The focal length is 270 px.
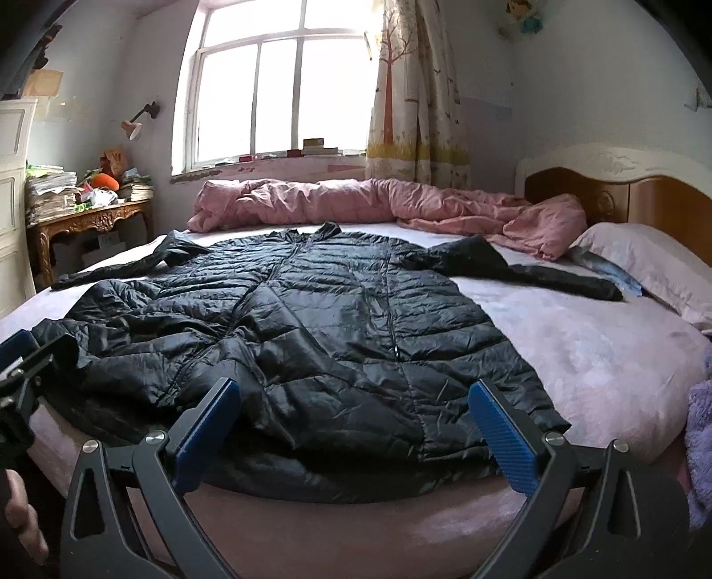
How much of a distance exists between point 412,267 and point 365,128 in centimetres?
138.0

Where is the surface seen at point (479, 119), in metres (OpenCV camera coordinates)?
(0.766, -1.117, 1.278)

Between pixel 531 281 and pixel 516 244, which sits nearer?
pixel 531 281

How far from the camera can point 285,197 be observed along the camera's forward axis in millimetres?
1144

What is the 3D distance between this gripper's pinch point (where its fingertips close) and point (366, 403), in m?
0.027

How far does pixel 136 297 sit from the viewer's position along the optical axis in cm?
30.3

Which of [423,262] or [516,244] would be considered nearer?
[423,262]

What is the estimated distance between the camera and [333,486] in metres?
0.113

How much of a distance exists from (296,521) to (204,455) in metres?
0.067

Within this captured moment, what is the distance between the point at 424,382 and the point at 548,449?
12.7cm

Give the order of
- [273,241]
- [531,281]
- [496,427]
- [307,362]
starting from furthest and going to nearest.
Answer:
[273,241] > [531,281] > [307,362] > [496,427]

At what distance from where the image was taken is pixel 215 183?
1.028 meters

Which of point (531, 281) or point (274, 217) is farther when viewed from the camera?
point (274, 217)

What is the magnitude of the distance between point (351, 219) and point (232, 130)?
1116 mm

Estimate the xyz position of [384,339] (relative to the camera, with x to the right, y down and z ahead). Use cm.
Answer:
(2.7, 3.3, 24.5)

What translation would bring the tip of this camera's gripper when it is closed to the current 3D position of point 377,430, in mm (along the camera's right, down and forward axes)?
(11, 29, 0)

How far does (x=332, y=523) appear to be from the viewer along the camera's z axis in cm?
10.2

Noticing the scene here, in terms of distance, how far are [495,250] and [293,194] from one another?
0.903 metres

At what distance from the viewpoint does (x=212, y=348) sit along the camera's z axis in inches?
7.80

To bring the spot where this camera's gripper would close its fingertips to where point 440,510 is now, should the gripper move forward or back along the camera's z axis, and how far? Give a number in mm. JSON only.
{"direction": "back", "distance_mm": 23}

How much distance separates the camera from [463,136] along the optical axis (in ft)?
4.228

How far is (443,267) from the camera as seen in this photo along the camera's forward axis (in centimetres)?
50.1

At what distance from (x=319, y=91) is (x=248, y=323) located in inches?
69.23

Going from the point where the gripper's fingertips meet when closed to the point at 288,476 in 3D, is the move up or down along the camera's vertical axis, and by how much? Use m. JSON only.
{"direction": "down", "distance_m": 0.051}

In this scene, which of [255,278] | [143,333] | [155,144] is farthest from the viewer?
[155,144]

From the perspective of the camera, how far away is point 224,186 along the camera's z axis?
1.044 meters

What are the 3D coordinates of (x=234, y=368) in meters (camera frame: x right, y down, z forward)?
(-0.077, 0.043, 0.161)
